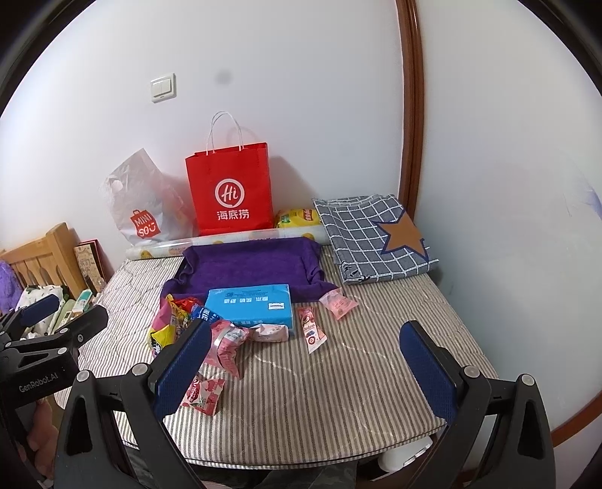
Measured from the camera, point <449, 239> is 588 mm away.
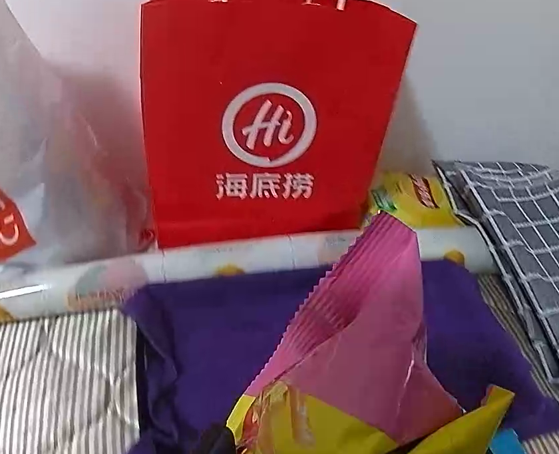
Measured from the camera, point <52, 248> is 351 mm away.
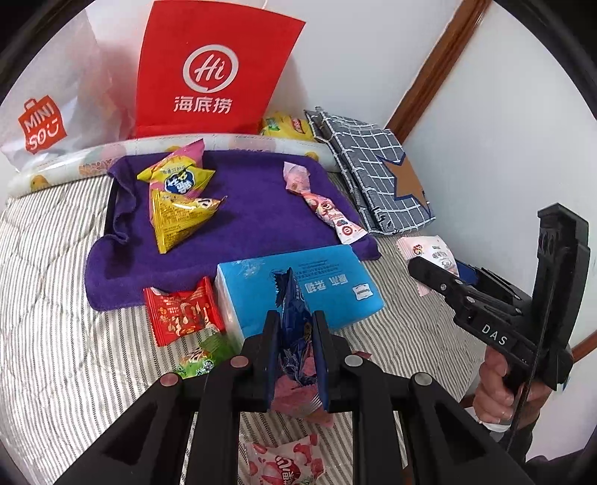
Measured from the camera, point <419, 135> is 556 mm away.
